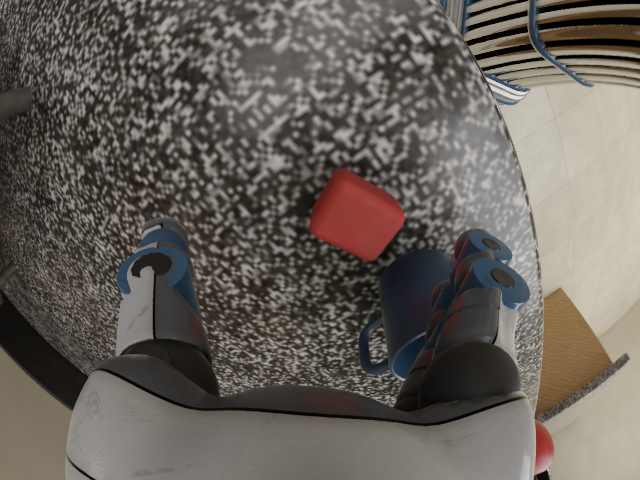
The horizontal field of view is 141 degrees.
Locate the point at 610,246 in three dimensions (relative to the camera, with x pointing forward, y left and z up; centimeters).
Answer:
(126.9, -262.0, -5.9)

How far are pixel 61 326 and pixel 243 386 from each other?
1.743ft

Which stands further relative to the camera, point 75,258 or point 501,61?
point 501,61

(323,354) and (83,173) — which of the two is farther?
(323,354)

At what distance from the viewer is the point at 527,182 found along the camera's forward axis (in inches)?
43.12

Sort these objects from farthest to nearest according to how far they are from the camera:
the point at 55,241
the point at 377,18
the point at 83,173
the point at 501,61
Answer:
the point at 501,61, the point at 55,241, the point at 83,173, the point at 377,18

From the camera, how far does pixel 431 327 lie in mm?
99

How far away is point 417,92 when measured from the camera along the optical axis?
0.163 metres

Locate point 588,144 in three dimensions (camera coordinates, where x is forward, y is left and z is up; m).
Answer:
(0.903, -1.664, 0.592)

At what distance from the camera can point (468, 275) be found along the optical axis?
0.239 ft

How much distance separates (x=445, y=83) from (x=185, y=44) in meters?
0.205

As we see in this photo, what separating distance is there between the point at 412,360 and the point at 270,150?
22.6 cm

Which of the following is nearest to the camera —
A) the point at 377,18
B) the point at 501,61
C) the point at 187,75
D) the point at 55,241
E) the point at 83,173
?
the point at 377,18

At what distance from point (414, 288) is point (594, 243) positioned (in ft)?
7.946

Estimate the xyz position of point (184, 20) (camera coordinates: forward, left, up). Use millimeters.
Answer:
(132, 107, 173)

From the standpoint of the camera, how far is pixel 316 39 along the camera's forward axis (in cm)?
14.6

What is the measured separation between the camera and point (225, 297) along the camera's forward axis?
0.282 meters

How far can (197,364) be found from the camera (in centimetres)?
5.3

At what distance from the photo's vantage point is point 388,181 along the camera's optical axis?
20.3cm

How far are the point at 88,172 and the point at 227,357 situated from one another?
0.321 m

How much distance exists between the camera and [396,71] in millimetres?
156

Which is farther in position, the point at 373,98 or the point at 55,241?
the point at 55,241

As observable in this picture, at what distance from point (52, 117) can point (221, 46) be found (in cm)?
23.7
